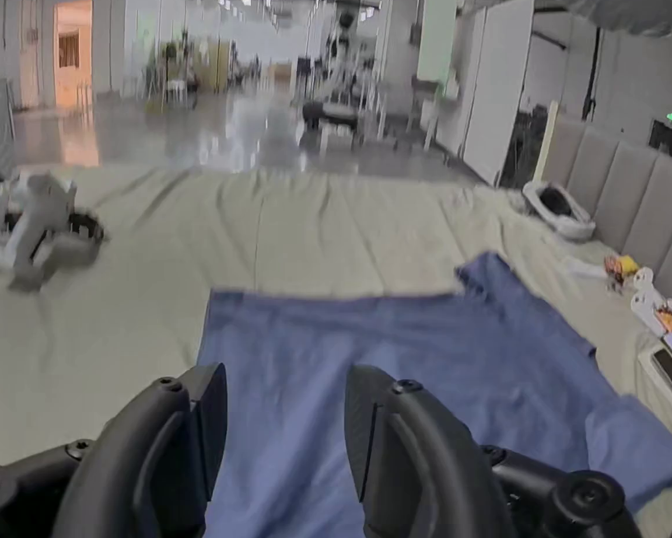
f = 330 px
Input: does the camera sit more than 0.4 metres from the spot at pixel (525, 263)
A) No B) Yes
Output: B) Yes
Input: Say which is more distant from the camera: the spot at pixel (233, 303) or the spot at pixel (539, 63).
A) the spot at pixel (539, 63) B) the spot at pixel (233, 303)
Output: A) the spot at pixel (539, 63)
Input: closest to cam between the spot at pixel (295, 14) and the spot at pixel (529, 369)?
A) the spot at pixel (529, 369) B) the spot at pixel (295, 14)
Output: A) the spot at pixel (529, 369)
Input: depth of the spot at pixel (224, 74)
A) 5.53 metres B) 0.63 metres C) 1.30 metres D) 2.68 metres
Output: A) 5.53 metres
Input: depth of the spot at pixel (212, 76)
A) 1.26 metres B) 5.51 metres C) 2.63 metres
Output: B) 5.51 metres
